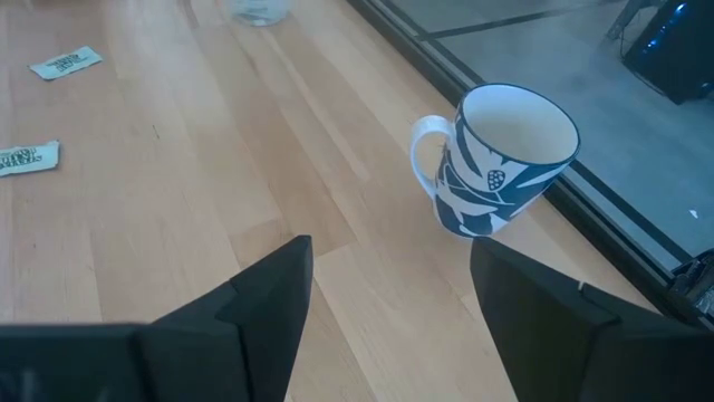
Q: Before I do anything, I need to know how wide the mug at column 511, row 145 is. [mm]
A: Around 120 millimeters across.
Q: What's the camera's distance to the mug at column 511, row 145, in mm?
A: Looks like 299 millimeters.
